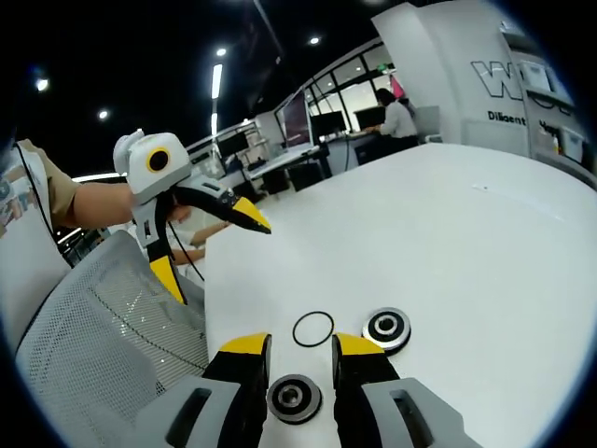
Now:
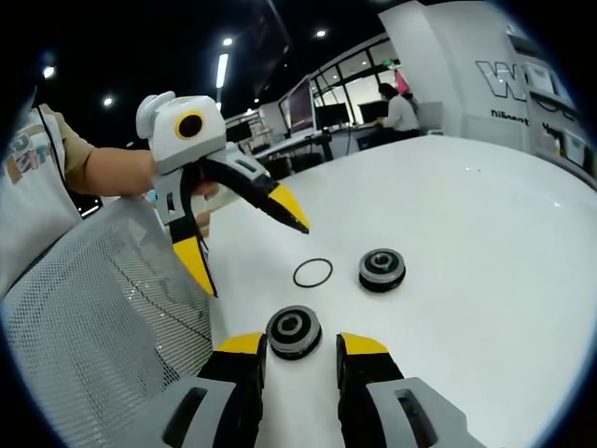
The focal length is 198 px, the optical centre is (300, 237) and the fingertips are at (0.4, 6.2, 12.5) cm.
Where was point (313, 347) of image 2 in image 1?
[314, 415]
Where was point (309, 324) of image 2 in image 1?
[309, 395]
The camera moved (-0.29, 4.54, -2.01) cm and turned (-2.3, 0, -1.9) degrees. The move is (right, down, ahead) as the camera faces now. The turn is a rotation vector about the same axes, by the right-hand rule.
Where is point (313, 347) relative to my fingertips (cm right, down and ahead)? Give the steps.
Same point in image 1: (314, 415)
Lens distortion: too large to triangulate
Depth by eye ≈ 12.3 cm
Right of the camera ≈ 0.9 cm
Down from the camera ≈ 7.7 cm
From the fingertips = (right, down, depth) − fingertips = (0.9, 7.7, 12.3) − (0.4, 6.2, 12.5) = (0.5, 1.5, -0.2) cm
Is that point where the fingertips would close? maybe
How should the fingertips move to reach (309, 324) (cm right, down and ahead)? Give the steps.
Same point in image 1: (309, 395)
Lens distortion: too large to triangulate
Depth by eye ≈ 13.1 cm
Right of the camera ≈ 0.6 cm
Down from the camera ≈ 6.2 cm
From the fingertips = (right, down, depth) − fingertips = (0.6, 6.2, 13.1) − (0.4, 6.2, 12.5) = (0.2, 0.0, 0.6) cm
Is that point where the fingertips would close? maybe
